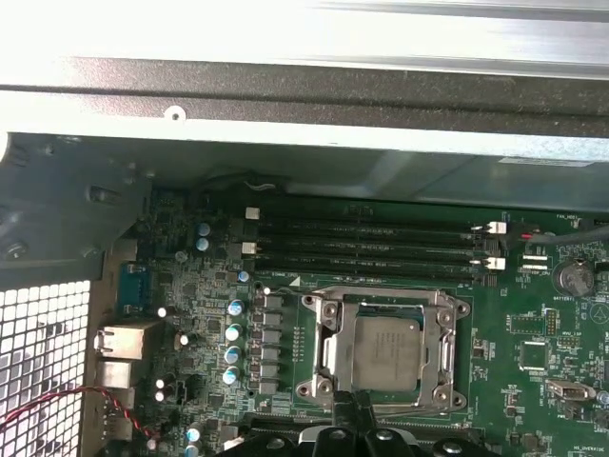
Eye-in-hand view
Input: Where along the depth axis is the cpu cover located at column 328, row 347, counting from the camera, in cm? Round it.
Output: 22 centimeters
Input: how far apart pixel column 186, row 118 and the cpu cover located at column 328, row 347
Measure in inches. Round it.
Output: 6 inches
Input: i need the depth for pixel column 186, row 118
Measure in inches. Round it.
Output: 3 inches
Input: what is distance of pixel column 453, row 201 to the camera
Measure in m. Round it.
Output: 0.23 meters
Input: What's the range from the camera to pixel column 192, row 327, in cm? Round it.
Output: 23 centimeters
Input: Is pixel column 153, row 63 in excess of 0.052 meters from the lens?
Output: Yes
